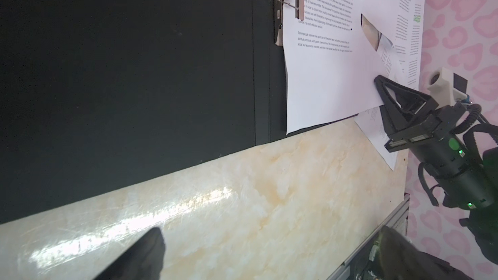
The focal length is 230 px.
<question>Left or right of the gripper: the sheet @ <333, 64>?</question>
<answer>right</answer>
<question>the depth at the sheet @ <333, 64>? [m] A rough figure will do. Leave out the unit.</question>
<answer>0.34</answer>
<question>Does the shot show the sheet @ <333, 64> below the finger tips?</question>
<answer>no</answer>
